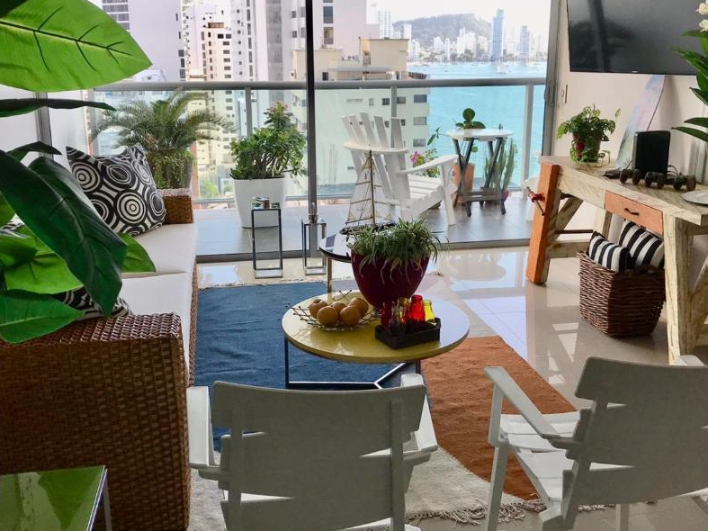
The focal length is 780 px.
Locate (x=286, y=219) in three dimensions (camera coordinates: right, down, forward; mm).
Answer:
(-489, -336, 5669)

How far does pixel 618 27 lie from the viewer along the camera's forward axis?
163 inches

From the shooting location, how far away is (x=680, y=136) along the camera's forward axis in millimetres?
4063

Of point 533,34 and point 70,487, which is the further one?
point 533,34

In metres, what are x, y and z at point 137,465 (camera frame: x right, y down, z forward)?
(-0.63, 0.58, 2.30)

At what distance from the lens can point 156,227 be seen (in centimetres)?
424

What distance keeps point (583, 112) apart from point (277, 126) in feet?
6.68

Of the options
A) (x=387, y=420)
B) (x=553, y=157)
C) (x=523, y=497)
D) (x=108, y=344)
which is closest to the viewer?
(x=387, y=420)

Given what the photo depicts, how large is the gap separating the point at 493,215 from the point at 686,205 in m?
2.70

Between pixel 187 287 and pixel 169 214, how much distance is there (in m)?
1.11

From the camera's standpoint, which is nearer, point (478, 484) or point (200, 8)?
point (478, 484)

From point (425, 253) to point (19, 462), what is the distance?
144 centimetres

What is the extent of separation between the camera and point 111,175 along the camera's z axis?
401cm

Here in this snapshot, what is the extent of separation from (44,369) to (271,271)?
287 cm

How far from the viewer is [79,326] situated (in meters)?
2.28

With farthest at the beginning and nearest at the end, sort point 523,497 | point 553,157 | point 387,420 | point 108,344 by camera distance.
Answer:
point 553,157, point 523,497, point 108,344, point 387,420

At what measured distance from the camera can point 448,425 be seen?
3.02 meters

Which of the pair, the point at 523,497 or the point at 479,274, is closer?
the point at 523,497

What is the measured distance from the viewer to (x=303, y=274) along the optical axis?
494 cm

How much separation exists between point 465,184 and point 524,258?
1.00 meters

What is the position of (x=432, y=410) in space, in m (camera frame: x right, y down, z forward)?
(0.31, 0.57, 3.12)

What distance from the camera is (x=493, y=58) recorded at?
5.37 metres

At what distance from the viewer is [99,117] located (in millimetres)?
5165
